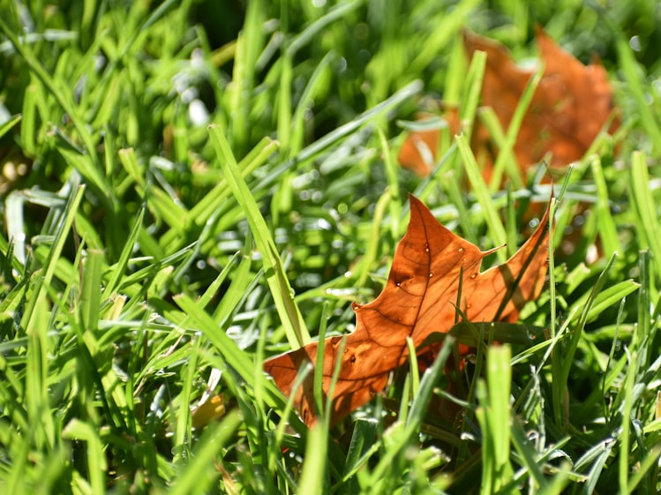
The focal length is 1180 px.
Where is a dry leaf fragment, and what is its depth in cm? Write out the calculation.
Location: (415, 310)
Edges: (282, 392), (547, 222)
Apparent span = √((547 - 282)² + (392 - 222)²) = 315 px
Real span ≈ 7.5 cm
Depth = focal length × real span / apparent span = 1180 × 7.5 / 315 = 28.1 cm
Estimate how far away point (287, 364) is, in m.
0.274
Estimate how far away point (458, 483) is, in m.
0.282
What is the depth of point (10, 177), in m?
0.345
